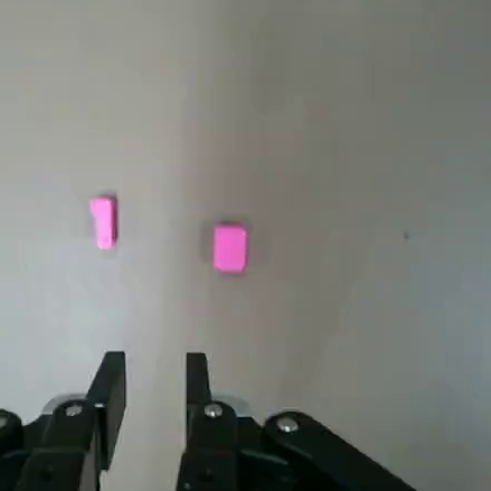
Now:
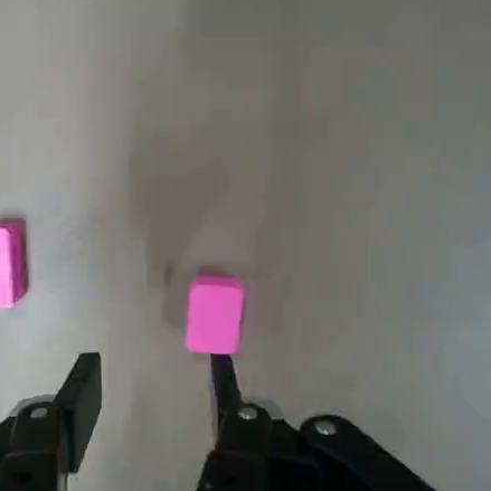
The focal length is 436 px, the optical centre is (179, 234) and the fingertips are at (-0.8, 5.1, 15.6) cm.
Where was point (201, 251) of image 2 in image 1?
[223, 207]
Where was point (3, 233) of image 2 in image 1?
[108, 202]
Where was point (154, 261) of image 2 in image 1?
[194, 218]
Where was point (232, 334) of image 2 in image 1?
[241, 259]
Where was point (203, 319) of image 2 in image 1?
[224, 250]
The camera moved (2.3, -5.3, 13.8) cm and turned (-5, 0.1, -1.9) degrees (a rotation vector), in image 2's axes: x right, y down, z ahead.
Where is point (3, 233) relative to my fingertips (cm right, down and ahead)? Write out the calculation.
Match in image 1: (108, 202)
Lens distortion: small
Corrected for the turn = (108, 202) rotated by (5, -0.1, 1.9) degrees = (108, 161)
Disparity in x = 108 - 3 = 105 px
Pixels from centre = 108 - 179 = -71 px
Depth = (focal length * move right - pixels from centre * move ahead) / disparity = (436 * 2.3 - (-71) * 13.8) / 105 = (1002.8 - (-979.8)) / 105 = 1982.6 / 105 = 18.9 cm
Right of the camera = (x - centre x) * depth / focal length = (3 - 179) * 18.9 / 436 = -7.6 cm
Down from the camera = (y - centre y) * depth / focal length = (233 - 234) * 18.9 / 436 = 0.0 cm
Offset = (right, down, depth) - fingertips = (-7.6, 0.0, 18.9) - (-0.8, 5.1, 15.6) = (-6.8, -5.1, 3.3) cm
If I closed now, would that point be between the fingertips? no
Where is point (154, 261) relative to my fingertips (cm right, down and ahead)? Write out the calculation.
Match in image 1: (194, 218)
Lens distortion: small
Corrected for the turn = (194, 218) rotated by (5, -0.1, 1.9) degrees = (195, 180)
Disparity in y = 180 - 261 = -81 px
Pixels from centre = 180 - 234 = -54 px
Depth = (focal length * move down - pixels from centre * move ahead) / disparity = (436 * (-5.3) - (-54) * 13.8) / (-81) = (-2310.8 - (-745.2)) / (-81) = -1565.6 / (-81) = 19.3 cm
Right of the camera = (x - centre x) * depth / focal length = (154 - 179) * 19.3 / 436 = -1.1 cm
Down from the camera = (y - centre y) * depth / focal length = (261 - 234) * 19.3 / 436 = 1.2 cm
Offset = (right, down, depth) - fingertips = (-1.1, 1.2, 19.3) - (-0.8, 5.1, 15.6) = (-0.3, -3.9, 3.7) cm
If I closed now, would that point be between the fingertips? no
